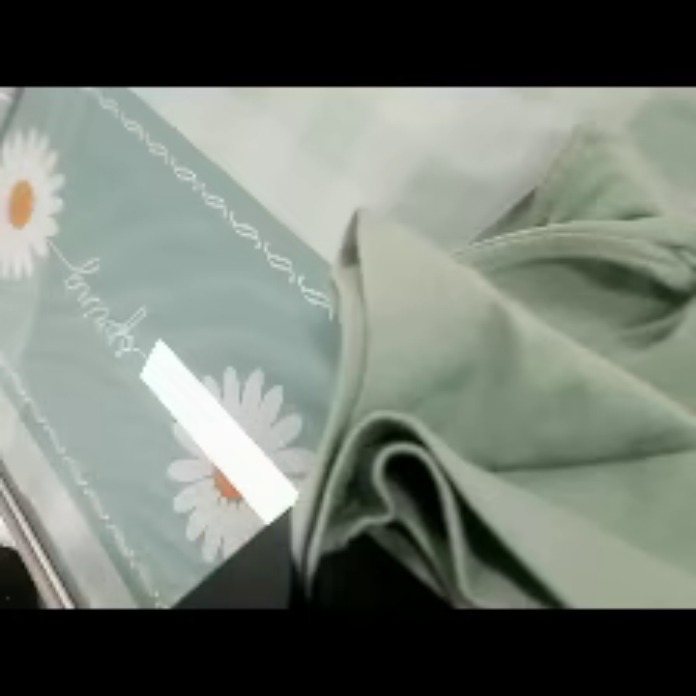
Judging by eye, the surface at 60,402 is 55 centimetres from the camera.
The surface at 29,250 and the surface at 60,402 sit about 13 centimetres from each other.
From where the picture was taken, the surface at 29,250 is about 58 centimetres away.
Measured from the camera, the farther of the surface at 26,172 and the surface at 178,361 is the surface at 26,172.
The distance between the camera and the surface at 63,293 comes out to 54 centimetres.
